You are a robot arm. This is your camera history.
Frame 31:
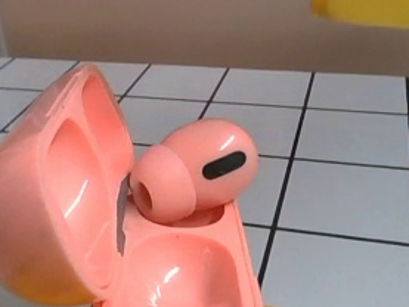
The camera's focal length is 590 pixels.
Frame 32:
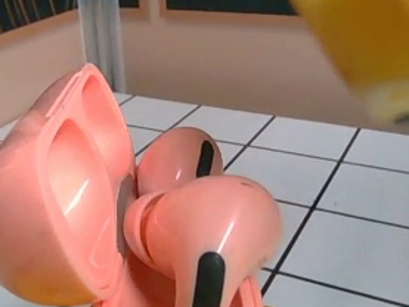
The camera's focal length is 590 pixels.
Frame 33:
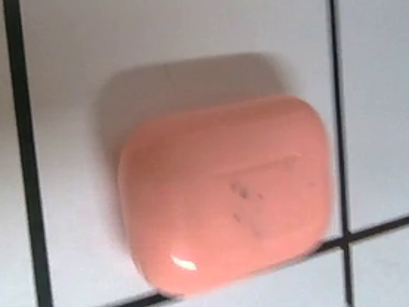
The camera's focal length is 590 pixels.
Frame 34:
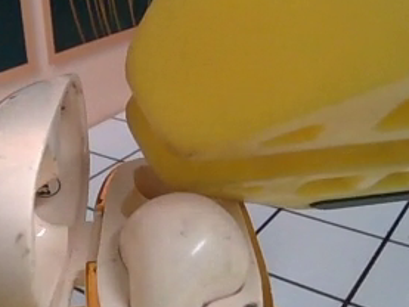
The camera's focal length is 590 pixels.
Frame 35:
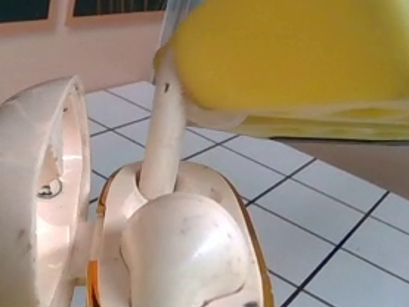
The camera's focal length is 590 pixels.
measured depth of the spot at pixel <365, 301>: 0.524 metres
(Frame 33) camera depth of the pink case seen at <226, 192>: 0.136 metres
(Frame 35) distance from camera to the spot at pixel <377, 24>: 0.081 metres
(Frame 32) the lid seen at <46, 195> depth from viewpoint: 0.062 metres
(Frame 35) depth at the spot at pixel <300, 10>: 0.085 metres
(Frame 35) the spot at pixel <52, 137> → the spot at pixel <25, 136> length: 0.006 metres
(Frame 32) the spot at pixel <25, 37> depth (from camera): 0.724 metres
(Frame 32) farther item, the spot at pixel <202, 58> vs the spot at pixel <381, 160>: The spot at pixel <202, 58>
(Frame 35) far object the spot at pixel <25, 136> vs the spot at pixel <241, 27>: The spot at pixel <241, 27>
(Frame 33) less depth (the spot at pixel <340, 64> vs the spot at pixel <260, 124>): The spot at pixel <260, 124>
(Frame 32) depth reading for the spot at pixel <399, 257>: 0.457 metres
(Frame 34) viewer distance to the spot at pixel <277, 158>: 0.082 metres
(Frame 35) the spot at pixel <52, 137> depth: 0.073 metres
